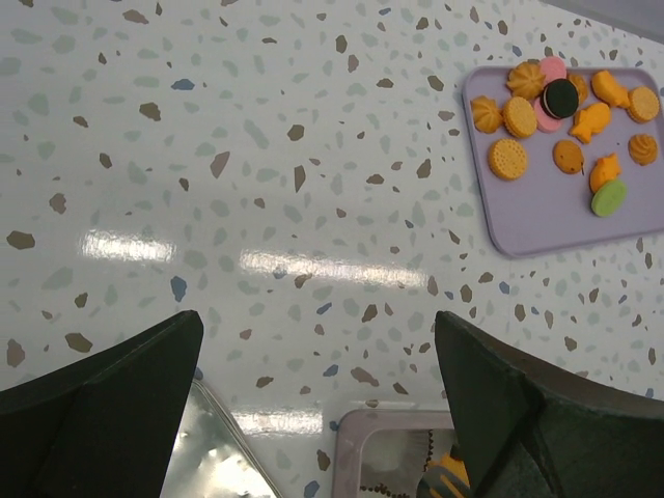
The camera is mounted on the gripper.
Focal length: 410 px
- I'm wondering whether the green cookie located at (x=609, y=197) is less wide than 100 mm. Write 1 for yes and 0 for no.
= 1
- how far the lilac tray located at (x=537, y=213) from the pink cookie located at (x=547, y=125)
Answer in mm. No need to be exact. Digits only.
= 108
